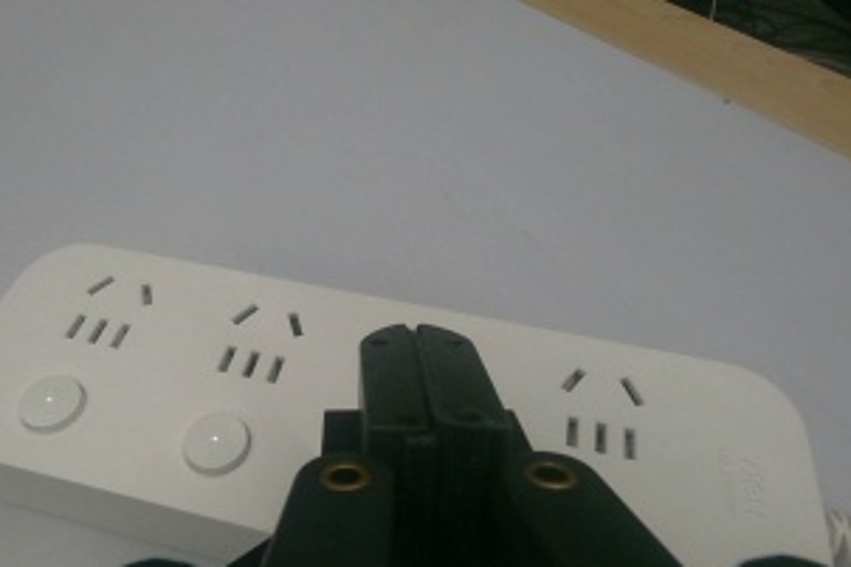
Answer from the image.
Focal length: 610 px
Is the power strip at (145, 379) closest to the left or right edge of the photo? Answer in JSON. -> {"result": "left"}
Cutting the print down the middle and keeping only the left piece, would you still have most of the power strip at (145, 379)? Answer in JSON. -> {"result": "yes"}
